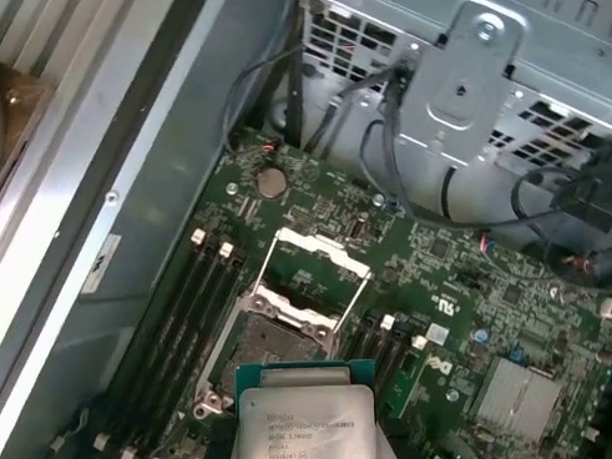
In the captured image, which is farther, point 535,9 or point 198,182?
point 198,182

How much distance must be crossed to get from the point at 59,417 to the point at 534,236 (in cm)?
33.0

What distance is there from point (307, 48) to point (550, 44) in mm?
149

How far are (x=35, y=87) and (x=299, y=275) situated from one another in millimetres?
238

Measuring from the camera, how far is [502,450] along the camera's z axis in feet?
1.080

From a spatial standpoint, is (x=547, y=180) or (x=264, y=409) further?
(x=547, y=180)

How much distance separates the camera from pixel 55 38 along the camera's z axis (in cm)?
37.1

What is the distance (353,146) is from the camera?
14.26 inches

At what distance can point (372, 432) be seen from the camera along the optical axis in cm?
15.4

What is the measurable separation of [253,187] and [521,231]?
191 millimetres

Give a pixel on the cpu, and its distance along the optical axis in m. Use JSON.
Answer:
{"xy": [304, 458], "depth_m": 0.151}

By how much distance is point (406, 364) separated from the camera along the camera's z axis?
12.70 inches

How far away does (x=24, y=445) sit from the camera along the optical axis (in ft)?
0.774

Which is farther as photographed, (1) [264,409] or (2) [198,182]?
(2) [198,182]

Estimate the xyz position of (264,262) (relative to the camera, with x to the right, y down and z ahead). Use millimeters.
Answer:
(-28, 23, 334)

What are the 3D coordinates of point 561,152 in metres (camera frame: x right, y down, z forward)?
(0.163, -0.049, 0.324)

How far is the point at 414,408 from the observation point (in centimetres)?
33.0

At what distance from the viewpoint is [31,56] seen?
1.212 feet
